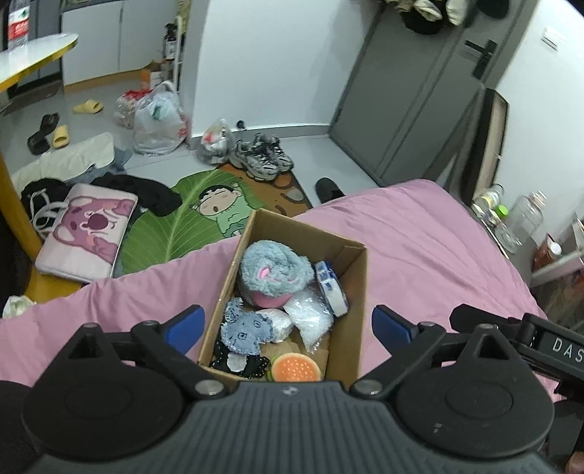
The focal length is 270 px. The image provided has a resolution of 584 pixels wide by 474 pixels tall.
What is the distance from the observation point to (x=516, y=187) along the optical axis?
2.709ft

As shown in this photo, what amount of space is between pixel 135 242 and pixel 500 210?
1275mm

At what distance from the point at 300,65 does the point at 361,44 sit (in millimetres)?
411

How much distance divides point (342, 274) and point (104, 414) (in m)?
0.35

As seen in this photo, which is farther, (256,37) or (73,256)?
(256,37)

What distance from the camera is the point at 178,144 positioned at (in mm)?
1152

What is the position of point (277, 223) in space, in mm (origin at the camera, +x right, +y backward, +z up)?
(-14, -330, 24)

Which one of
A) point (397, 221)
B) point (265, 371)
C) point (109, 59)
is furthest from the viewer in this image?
point (109, 59)

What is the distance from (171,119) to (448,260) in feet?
3.67

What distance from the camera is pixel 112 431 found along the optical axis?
0.04 metres

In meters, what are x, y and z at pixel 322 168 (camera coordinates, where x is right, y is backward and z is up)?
(0.174, -1.384, 0.392)

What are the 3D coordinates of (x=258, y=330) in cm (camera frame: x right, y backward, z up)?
(-3.3, -28.2, -9.3)

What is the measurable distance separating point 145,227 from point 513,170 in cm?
145.9

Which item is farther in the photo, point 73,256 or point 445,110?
point 445,110

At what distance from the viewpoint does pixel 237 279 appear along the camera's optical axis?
1.026ft

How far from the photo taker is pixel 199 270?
0.35 meters

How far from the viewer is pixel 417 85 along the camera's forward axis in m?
1.05

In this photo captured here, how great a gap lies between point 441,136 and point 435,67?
1.124ft

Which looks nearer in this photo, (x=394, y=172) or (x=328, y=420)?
(x=328, y=420)

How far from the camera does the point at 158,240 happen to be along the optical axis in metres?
0.85

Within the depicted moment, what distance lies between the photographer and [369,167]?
1.48 m

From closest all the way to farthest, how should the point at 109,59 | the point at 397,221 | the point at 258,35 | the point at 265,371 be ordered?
the point at 265,371, the point at 397,221, the point at 258,35, the point at 109,59

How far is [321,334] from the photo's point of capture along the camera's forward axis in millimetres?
304
